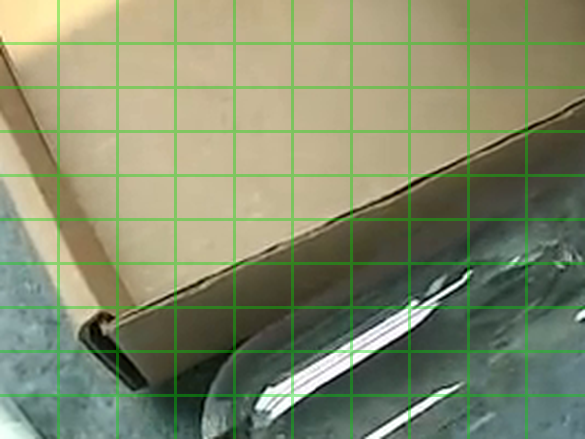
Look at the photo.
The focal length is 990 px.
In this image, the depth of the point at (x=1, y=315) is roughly 21.5cm.
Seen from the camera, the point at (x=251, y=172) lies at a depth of 22.2cm.
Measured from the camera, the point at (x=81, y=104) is 23.3cm away.
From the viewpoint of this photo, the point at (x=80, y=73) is 23.6cm away.
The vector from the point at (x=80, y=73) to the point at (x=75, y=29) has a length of 1.2cm.
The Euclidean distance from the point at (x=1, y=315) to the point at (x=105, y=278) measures 3.7cm.
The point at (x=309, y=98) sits 22.8cm from the camera.
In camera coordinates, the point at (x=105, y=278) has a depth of 19.3cm.
